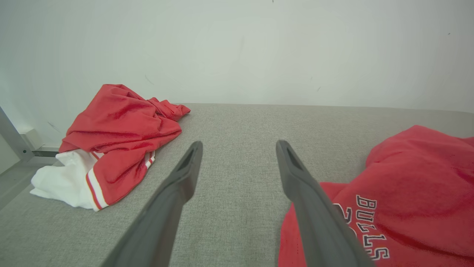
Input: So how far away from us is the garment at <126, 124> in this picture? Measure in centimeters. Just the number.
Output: 27.1
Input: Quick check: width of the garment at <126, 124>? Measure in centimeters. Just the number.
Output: 19.4
